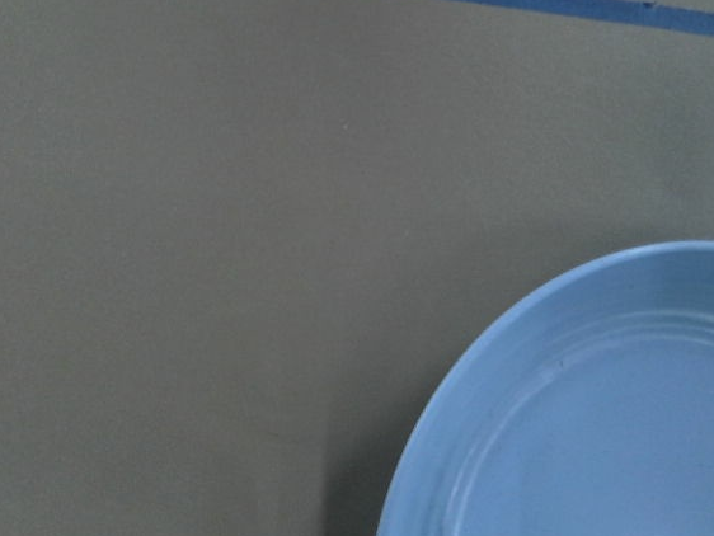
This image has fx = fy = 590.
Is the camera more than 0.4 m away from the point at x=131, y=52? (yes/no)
No.
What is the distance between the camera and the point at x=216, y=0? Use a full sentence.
The point at x=216, y=0 appears at a camera distance of 0.19 m.
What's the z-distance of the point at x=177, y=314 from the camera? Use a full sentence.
The estimated depth of the point at x=177, y=314 from the camera is 0.17 m.
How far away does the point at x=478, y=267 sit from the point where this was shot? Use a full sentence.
The point at x=478, y=267 has a depth from the camera of 0.19 m.
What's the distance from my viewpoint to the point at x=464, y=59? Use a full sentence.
From where the picture was taken, the point at x=464, y=59 is about 0.20 m away.
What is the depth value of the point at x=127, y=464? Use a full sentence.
The camera is separated from the point at x=127, y=464 by 0.16 m.
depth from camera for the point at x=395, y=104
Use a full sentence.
In camera coordinates, the point at x=395, y=104 has a depth of 0.20 m.
